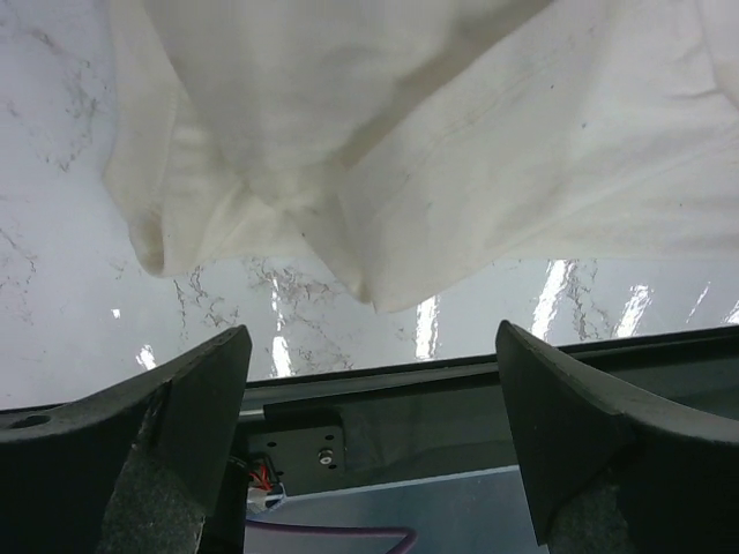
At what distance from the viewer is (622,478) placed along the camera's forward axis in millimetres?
73

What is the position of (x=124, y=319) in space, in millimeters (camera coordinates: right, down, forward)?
(-134, 22, 240)

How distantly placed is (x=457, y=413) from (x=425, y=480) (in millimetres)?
96

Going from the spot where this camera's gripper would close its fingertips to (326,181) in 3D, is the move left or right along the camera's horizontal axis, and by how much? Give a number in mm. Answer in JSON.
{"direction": "left", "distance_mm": 21}

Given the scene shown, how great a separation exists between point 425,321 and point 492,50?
0.151m

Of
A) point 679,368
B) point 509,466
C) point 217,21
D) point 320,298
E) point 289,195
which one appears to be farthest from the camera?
point 509,466

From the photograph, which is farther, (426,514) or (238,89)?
(426,514)

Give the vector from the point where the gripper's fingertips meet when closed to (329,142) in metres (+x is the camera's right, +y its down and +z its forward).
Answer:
(-0.018, -0.077, 0.046)

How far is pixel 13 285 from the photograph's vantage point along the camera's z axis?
0.714 feet

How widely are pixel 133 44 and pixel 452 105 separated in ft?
0.405

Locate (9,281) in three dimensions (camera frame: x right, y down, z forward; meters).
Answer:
(-0.176, 0.001, 0.215)

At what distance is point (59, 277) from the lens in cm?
21.8

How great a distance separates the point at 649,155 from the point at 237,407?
8.67 inches

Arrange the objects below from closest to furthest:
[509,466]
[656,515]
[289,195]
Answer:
1. [656,515]
2. [289,195]
3. [509,466]

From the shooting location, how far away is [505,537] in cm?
49.2

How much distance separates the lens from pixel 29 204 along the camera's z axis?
0.633 feet

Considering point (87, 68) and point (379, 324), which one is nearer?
point (87, 68)

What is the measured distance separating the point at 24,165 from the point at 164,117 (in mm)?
62

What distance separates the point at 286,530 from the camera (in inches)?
15.47

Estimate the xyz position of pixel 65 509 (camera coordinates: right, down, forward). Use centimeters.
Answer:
(-4.4, 3.3, 6.3)

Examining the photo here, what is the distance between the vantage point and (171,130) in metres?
0.182

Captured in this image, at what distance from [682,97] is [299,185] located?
0.179m

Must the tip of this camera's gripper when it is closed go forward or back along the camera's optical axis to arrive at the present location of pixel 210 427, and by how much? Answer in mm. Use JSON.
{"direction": "back", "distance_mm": 36}

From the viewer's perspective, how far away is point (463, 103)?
191mm

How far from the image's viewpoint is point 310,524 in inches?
16.21

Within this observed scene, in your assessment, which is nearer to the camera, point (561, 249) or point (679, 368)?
point (561, 249)

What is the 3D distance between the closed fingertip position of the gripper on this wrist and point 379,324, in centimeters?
12.1
